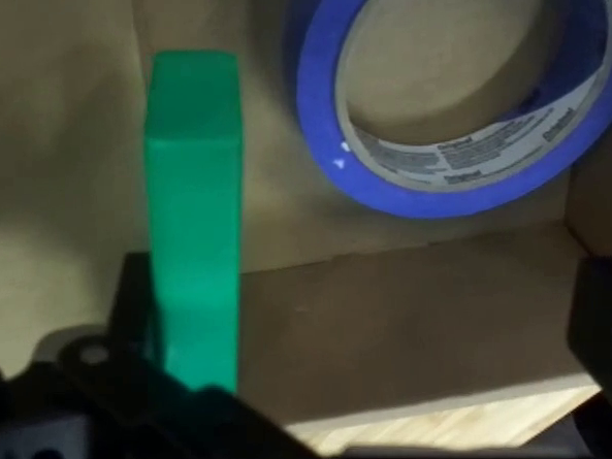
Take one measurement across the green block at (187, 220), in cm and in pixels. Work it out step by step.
True span: about 1.6 cm
Opposite edges: (146, 220), (240, 221)
Apparent span = sqrt((240 - 146)^2 + (221 - 220)^2) = 94 px
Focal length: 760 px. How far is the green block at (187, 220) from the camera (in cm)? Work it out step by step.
Distance = focal length * true span / apparent span = 760 * 1.6 / 94 = 12.9 cm
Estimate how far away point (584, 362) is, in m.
0.15
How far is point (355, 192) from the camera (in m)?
0.23
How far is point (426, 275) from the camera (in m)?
0.27
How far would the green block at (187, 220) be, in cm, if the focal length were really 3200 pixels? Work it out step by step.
Distance = focal length * true span / apparent span = 3200 * 1.6 / 94 = 54.5 cm
